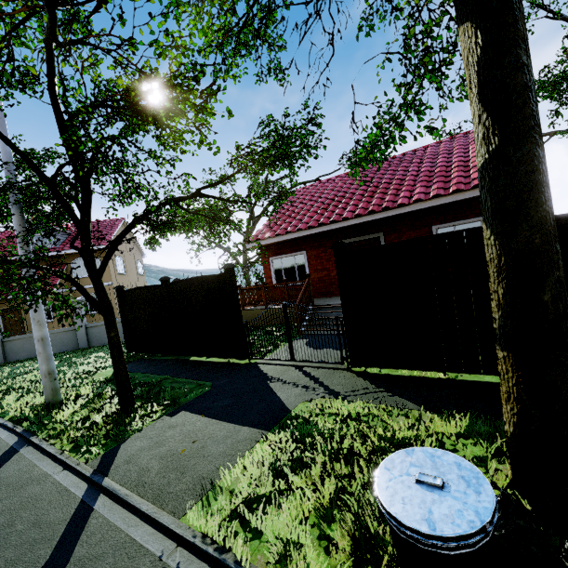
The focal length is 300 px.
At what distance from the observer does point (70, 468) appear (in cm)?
445

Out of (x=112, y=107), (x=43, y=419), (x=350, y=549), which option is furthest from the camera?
(x=43, y=419)

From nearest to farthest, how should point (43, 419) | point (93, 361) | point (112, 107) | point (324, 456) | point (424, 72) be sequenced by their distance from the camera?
point (324, 456), point (112, 107), point (424, 72), point (43, 419), point (93, 361)

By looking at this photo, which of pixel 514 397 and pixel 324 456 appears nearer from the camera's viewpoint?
pixel 514 397

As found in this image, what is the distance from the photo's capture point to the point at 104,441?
506 centimetres

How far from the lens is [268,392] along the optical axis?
18.8 feet

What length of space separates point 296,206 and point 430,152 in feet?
20.8

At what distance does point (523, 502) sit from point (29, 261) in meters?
6.38

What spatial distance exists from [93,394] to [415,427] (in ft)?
23.2

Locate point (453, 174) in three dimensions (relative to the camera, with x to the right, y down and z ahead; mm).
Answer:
(5640, -3662, 9908)

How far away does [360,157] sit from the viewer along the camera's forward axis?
20.9 feet

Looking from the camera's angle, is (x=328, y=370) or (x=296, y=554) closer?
(x=296, y=554)

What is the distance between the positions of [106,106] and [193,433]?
565cm

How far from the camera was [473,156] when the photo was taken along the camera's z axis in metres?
10.3

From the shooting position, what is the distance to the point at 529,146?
2.27 meters

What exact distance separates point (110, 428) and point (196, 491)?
2975 mm

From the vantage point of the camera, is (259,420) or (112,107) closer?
(259,420)

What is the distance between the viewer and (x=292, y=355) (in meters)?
7.17

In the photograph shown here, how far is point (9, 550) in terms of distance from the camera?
10.0 feet

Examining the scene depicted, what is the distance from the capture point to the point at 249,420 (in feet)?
15.8

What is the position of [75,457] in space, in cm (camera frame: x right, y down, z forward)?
(-329, 275, 471)

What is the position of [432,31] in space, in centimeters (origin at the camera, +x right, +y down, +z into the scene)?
(282, -480, 563)

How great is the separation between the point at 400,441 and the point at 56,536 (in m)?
3.93
